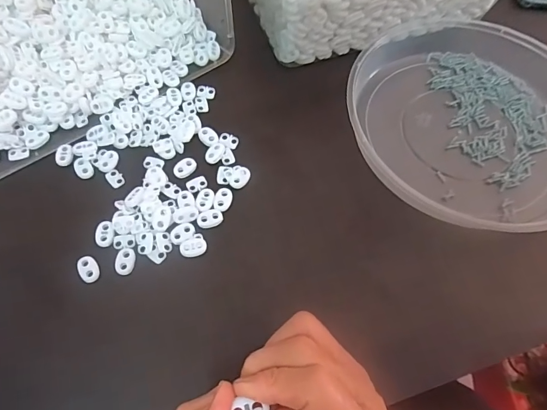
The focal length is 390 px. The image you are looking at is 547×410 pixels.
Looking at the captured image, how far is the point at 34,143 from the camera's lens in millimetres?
352

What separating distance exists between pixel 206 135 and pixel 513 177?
28.9 cm

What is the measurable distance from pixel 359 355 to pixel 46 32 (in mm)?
394

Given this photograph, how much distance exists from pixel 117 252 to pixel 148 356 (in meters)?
0.088

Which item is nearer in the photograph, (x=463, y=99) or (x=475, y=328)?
(x=475, y=328)

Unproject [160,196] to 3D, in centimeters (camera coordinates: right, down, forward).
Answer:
(-10.1, -0.8, 34.4)

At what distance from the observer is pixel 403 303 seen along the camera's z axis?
332 mm

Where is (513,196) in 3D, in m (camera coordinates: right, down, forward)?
(0.216, -0.008, 0.379)

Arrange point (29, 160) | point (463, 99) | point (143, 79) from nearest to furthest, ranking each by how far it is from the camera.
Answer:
point (29, 160)
point (143, 79)
point (463, 99)

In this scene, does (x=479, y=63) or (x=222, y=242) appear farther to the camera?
(x=479, y=63)

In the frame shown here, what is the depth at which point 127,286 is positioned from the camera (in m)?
0.313

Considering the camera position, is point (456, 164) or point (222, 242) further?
point (456, 164)

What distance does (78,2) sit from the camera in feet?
1.217

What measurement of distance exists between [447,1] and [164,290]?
1.319ft

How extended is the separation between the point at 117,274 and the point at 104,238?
0.110ft

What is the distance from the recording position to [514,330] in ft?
1.078

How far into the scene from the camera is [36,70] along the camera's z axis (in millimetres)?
350

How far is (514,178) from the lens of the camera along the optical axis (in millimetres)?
387

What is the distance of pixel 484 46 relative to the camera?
0.460 meters

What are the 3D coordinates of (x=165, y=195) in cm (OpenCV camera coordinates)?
(-9.8, -0.8, 34.6)

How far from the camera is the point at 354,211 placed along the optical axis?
357 mm

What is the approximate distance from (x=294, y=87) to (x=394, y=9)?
121 millimetres

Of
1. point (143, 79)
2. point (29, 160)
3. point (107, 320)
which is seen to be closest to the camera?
point (107, 320)
